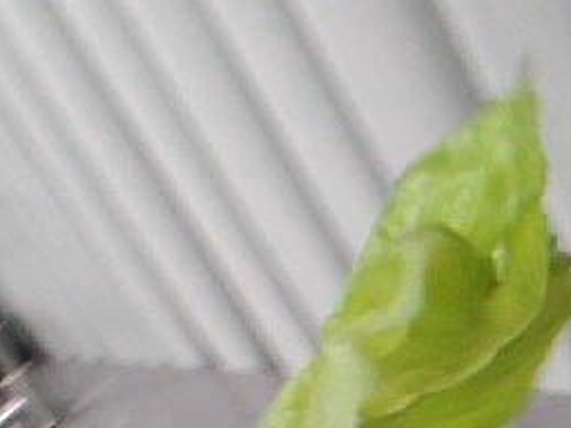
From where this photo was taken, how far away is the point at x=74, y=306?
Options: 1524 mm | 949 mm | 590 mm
1524 mm
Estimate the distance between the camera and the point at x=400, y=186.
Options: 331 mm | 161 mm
161 mm
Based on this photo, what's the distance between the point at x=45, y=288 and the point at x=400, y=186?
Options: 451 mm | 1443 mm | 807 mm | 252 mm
1443 mm
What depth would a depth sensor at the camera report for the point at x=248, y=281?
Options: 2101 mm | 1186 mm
1186 mm
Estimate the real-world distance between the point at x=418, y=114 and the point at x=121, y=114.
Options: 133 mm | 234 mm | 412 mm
412 mm
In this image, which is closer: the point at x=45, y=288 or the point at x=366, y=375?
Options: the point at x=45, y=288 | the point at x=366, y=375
the point at x=366, y=375
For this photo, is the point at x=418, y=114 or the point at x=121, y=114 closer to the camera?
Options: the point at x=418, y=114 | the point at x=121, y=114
the point at x=418, y=114
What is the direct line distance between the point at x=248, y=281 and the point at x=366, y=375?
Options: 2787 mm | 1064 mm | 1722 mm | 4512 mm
1064 mm
